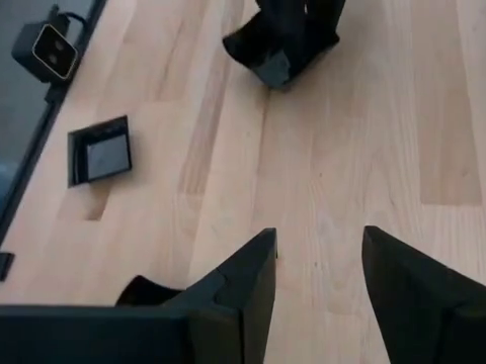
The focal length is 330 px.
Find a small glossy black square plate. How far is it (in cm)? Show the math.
Position in the image: (99, 142)
Edge pixels: (69, 160), (129, 142)
Apparent size = √((129 − 69)² + (160 − 142)²) = 63 px
True size ≈ 5.9 cm
Distance from the camera = focal length × true size ÷ apparent size = 330 × 5.9 ÷ 63 = 30.9 cm
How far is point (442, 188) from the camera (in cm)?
27.1
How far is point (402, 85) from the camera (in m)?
0.314
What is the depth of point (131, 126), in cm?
33.4
